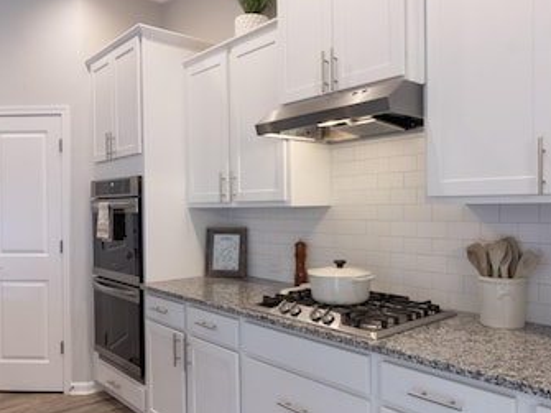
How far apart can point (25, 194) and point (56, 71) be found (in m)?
0.96

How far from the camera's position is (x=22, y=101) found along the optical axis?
3953 mm

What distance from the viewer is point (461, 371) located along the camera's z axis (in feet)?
4.70

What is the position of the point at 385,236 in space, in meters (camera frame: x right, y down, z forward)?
(0.56, 0.15, 2.53)

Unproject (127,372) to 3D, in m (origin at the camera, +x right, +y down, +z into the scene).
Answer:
(-0.98, 1.11, 3.35)

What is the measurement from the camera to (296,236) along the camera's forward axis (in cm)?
307

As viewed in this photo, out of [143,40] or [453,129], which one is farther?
[143,40]

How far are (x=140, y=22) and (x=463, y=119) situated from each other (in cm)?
326

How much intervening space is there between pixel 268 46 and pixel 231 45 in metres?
0.36

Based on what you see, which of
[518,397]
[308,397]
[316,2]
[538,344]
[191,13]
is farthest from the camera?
[191,13]

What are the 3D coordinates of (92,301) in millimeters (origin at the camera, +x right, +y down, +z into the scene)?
(-1384, 734, 3878)

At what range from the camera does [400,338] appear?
1754mm

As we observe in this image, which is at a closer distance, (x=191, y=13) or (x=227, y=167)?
(x=227, y=167)

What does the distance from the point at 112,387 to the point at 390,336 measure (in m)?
2.51

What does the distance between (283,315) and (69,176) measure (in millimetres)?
2445

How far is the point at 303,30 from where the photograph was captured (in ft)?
7.92

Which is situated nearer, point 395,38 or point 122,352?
point 395,38

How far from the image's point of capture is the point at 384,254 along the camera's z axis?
254cm

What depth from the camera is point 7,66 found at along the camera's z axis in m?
3.96

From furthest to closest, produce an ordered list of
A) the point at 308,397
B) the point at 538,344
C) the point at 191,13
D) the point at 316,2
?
the point at 191,13, the point at 316,2, the point at 308,397, the point at 538,344

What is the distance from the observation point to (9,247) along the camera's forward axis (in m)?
3.89

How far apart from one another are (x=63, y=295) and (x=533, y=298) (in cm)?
325

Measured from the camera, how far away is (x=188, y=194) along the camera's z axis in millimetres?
3461
